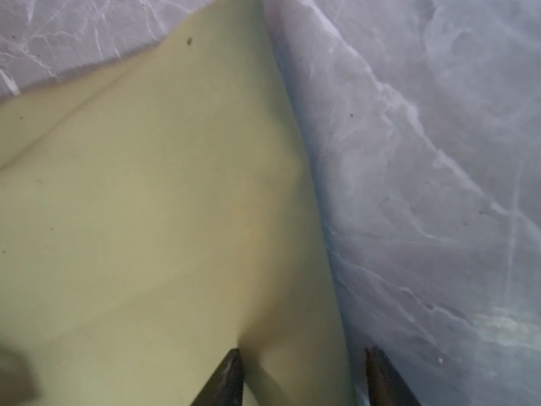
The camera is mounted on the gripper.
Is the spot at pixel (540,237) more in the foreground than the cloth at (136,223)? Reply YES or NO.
YES

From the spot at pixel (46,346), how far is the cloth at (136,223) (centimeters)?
approx. 8.0 centimeters

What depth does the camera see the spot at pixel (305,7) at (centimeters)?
approx. 9.8 centimeters

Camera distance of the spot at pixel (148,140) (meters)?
approx. 0.114 meters

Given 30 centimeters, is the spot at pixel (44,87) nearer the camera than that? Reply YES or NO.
YES

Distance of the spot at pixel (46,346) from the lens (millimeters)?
approx. 141 millimeters

